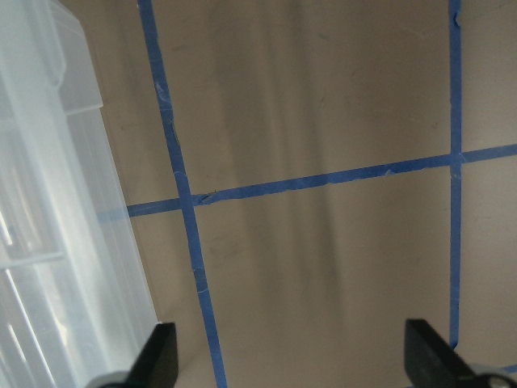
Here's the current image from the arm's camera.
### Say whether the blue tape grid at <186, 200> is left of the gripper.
yes

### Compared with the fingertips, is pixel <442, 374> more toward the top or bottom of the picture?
Pixel <442, 374> is nearer the bottom of the picture than the fingertips.

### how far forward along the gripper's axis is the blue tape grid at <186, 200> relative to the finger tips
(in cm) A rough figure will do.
16 cm ahead.

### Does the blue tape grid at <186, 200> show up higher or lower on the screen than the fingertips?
In the picture, the blue tape grid at <186, 200> appears higher than the fingertips.

